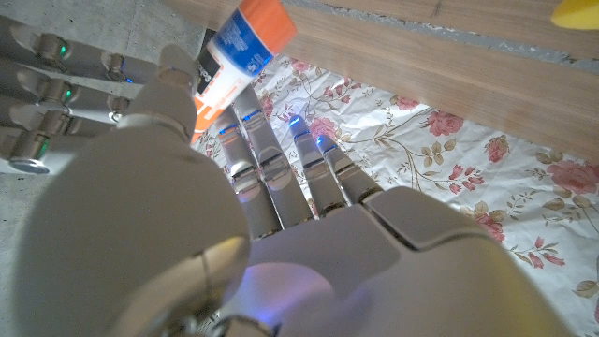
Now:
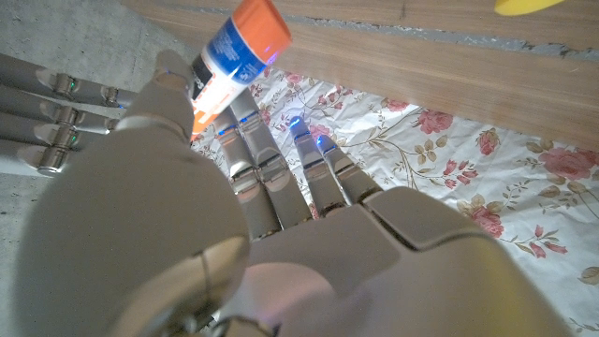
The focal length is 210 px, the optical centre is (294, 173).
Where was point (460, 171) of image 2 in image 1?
[466, 177]
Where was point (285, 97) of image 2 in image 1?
[290, 86]
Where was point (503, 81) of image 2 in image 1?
[528, 92]
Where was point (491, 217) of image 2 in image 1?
[493, 225]
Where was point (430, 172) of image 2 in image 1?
[435, 176]
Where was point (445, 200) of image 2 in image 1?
[448, 204]
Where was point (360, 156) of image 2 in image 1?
[365, 154]
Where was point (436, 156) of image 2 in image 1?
[443, 160]
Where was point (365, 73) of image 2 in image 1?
[378, 68]
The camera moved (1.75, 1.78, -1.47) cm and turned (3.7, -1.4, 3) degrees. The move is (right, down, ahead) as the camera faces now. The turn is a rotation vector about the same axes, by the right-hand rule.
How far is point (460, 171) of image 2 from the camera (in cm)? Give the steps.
Same point in image 1: (466, 177)
Lens distortion: small
With the camera's turn undone = (466, 177) rotated by (-3.7, 1.4, -3) degrees = (475, 181)
Parallax in x = 475 - 460 = 15 px
Pixels from centre = 475 - 294 = 181 px
Depth = (focal length × move right - pixels from centre × move ahead) / parallax = (210 × 1.75 - 181 × (-1.47)) / 15 = (367.5 - (-266.07)) / 15 = 633.57 / 15 = 42.2 cm
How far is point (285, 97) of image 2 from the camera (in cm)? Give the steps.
Same point in image 1: (290, 86)
Lens distortion: small, but non-square pixels can throw off triangulation
Estimated depth ≈ 61.6 cm
